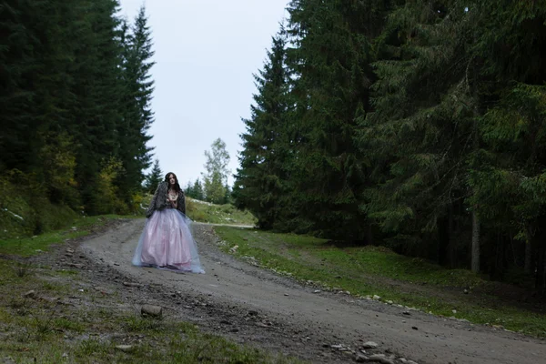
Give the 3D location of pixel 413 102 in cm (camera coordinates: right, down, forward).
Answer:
(490, -278, 1504)

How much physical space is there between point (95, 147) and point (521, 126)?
112 feet

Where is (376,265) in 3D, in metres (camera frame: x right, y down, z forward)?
(3.71, 2.99, 15.50)

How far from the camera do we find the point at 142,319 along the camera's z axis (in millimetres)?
5188

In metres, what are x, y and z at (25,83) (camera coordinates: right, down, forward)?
(-12.58, -5.03, 21.95)

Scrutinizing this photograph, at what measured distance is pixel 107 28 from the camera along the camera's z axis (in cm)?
3944

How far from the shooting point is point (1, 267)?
8.14 metres

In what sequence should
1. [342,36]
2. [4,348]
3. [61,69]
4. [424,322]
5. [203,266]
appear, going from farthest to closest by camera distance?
[61,69] → [342,36] → [203,266] → [424,322] → [4,348]

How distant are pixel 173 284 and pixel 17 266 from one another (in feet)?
10.1

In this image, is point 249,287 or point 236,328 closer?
point 236,328

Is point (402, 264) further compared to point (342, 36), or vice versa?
point (342, 36)

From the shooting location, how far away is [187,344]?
173 inches

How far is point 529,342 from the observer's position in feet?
21.4

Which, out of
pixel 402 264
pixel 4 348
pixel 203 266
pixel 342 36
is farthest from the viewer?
pixel 342 36

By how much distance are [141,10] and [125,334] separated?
54.9 m

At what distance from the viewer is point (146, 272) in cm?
997

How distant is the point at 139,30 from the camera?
51.7 metres

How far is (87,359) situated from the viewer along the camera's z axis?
356cm

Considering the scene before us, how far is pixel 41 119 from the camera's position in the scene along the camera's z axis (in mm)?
22266

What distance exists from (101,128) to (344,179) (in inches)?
968

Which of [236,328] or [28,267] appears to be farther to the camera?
[28,267]

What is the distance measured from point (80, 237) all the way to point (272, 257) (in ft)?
25.9

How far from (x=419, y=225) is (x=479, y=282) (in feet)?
12.7
